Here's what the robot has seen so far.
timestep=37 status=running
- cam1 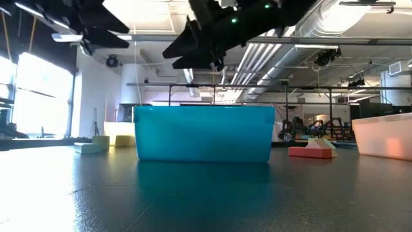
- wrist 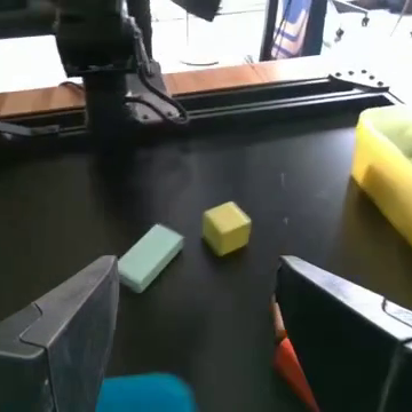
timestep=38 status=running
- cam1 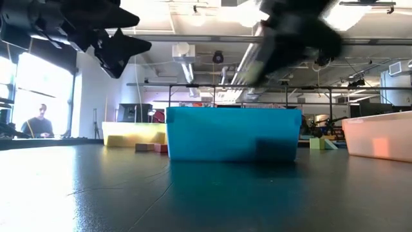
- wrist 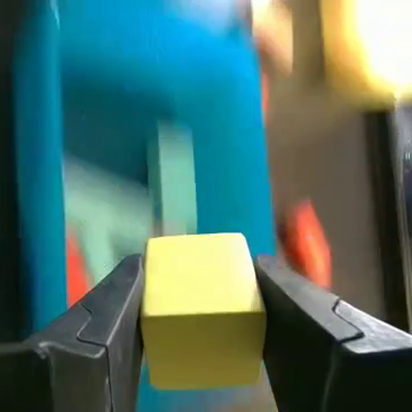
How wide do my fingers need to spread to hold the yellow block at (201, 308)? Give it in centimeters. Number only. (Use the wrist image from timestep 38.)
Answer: 2.7
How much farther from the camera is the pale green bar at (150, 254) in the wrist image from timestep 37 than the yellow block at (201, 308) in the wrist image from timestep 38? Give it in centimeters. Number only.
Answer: 23.4
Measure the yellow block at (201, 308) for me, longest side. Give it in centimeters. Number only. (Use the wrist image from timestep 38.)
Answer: 4.0
